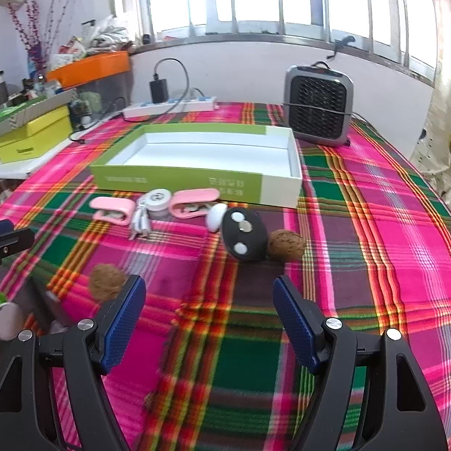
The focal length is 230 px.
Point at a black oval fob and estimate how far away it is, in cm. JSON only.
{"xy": [243, 234], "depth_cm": 16.8}
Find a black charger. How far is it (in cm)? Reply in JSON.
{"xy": [159, 91], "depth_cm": 51.0}
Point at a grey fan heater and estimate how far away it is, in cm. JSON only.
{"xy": [318, 104], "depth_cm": 28.6}
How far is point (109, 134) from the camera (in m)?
0.445
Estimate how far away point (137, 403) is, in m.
0.094
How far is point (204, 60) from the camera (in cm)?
56.0
